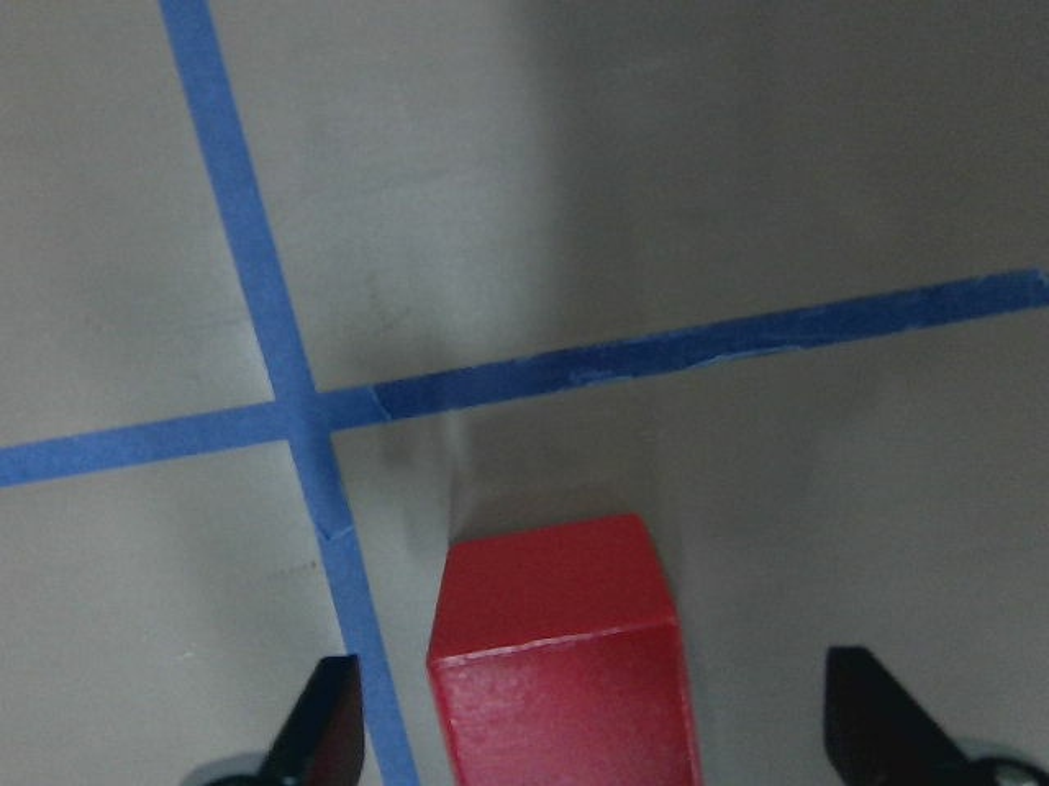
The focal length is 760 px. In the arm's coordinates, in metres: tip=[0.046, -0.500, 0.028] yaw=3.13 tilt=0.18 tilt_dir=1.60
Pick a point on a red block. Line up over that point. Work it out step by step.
Red block: at (559, 680)
Spot straight below the gripper: (587, 667)
Offset right in the image ≈ -0.007 m
Offset up in the image ≈ 0.010 m
Image right, in the arm's axes = (cos(yaw), sin(yaw)) = (cos(3.13), sin(3.13)) = (-1.000, 0.012)
Image up, in the arm's axes = (-sin(yaw), cos(yaw)) = (-0.012, -1.000)
Move = offset right × image right + offset up × image up = -0.007 × (-1.000, 0.012) + 0.010 × (-0.012, -1.000) = (0.007, -0.010) m
Target = tip + move = (0.046, -0.500) + (0.007, -0.010) = (0.053, -0.510) m
Length of the move = √(0.007² + (-0.010)²) = 0.012 m
Lined up before the move (within 0.02 m)? 0.012 < 0.02, so yes
